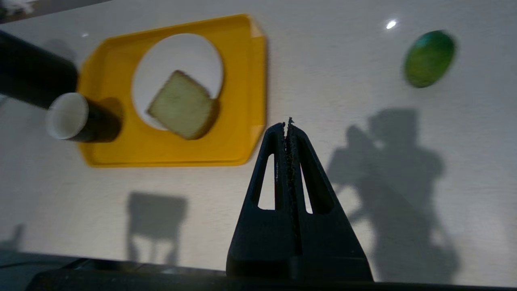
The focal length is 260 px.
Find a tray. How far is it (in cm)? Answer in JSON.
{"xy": [146, 146], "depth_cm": 53.7}
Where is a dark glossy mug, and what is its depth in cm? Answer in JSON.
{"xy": [90, 130], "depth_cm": 48.9}
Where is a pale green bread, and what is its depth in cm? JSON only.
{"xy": [183, 108], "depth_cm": 48.5}
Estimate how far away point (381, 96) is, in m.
0.432
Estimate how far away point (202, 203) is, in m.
0.485
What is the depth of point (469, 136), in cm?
39.0
